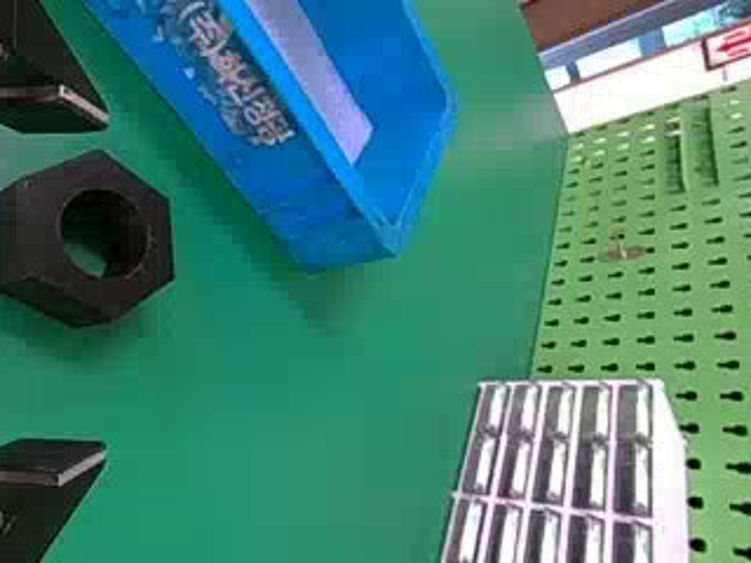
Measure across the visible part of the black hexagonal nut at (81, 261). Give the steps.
Actual span ≈ 9.2 cm
Edges: (74, 159), (86, 325)
Span in pixels = √((86 − 74)² + (325 − 159)²) = 166 px
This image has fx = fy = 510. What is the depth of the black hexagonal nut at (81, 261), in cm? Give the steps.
Depth = focal length × actual span ÷ span in pixels = 510 × 9.2 ÷ 166 = 28.3 cm
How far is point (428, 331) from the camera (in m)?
0.634
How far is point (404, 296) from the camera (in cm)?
60.4
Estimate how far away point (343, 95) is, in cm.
53.9
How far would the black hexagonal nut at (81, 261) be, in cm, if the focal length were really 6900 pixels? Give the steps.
Depth = focal length × actual span ÷ span in pixels = 6900 × 9.2 ÷ 166 = 382.4 cm
